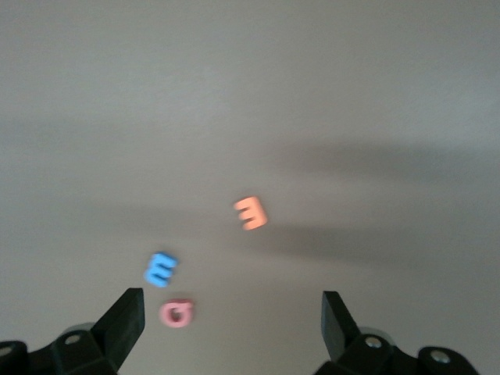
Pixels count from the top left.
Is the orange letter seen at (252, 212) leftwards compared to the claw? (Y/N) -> N
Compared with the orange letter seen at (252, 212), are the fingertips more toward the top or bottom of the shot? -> bottom
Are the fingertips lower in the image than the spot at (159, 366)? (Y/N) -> N
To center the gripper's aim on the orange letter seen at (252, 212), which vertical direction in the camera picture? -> up
